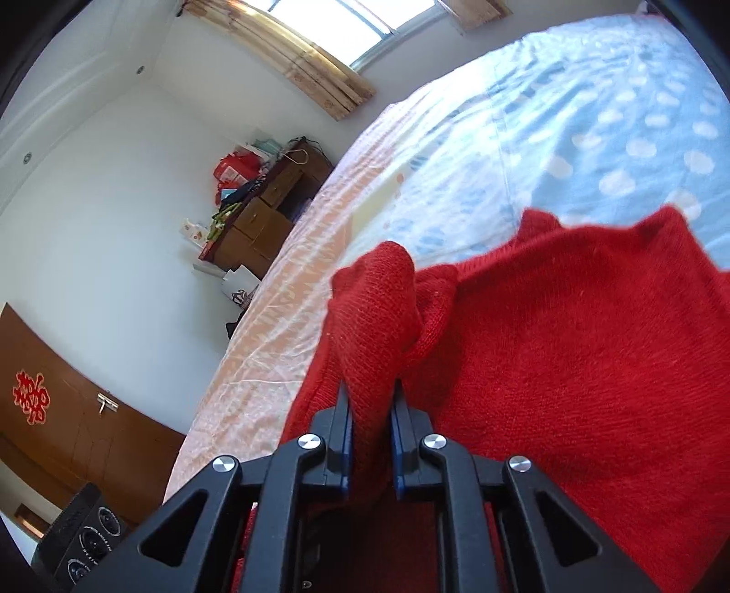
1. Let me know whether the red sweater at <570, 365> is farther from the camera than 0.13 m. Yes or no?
no
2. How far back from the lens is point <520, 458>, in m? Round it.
~0.07 m
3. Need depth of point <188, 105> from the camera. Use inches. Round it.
~63 in
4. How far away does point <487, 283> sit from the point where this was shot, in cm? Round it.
~14 cm
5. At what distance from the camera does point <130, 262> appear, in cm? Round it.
~132 cm
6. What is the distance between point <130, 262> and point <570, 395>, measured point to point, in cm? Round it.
~207 cm
